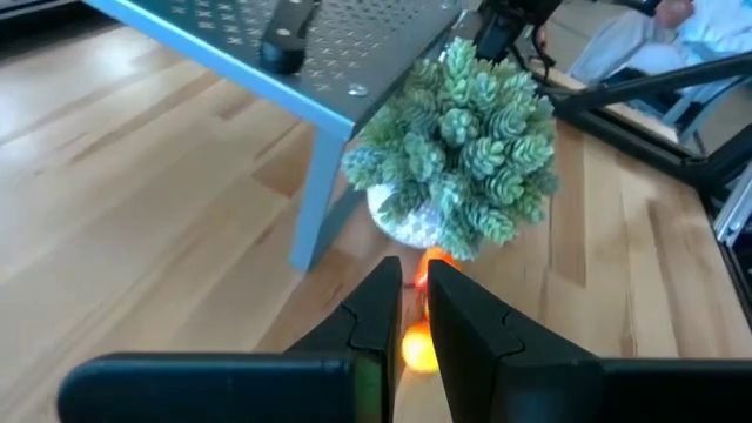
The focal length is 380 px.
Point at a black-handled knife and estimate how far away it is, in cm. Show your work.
Pixel: (286, 34)
Opposite edges: (267, 28), (306, 39)
Apparent span = √((306 - 267)² + (39 - 28)²) = 41 px
Physical span ≈ 2.0 cm
Distance = focal length × physical span / apparent span = 380 × 2.0 / 41 = 18.5 cm
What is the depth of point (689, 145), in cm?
57.5
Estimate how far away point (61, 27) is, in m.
0.356
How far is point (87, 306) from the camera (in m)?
0.214
